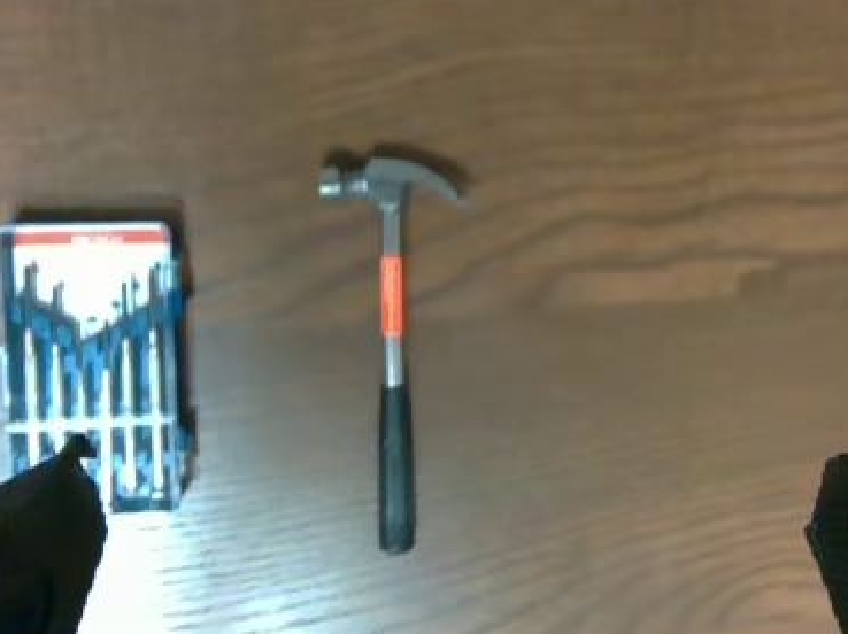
Measured from the fingertips, the hammer is 24.8 centimetres away.
